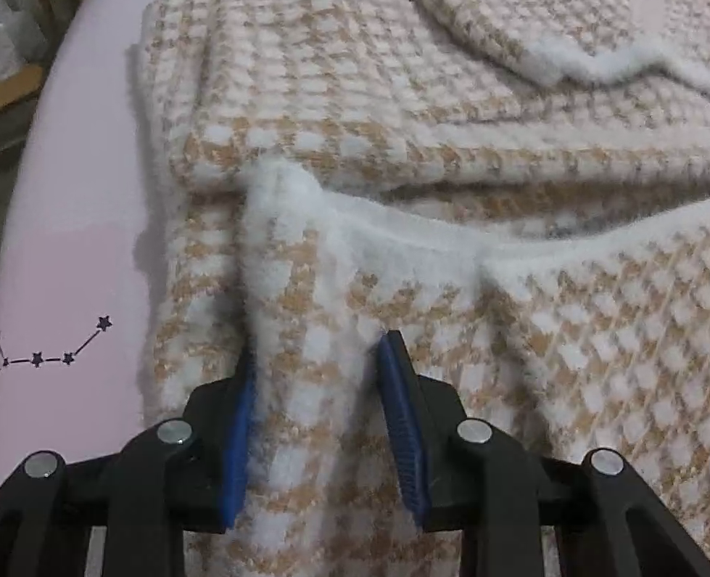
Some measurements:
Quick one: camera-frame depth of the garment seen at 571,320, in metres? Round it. 0.11 metres
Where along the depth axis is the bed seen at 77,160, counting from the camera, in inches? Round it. 7 inches
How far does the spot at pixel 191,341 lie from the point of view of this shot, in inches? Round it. 4 inches
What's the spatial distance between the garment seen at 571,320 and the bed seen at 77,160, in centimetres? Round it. 20 centimetres
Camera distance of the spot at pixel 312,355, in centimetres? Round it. 10 centimetres
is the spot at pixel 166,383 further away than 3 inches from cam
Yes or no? yes
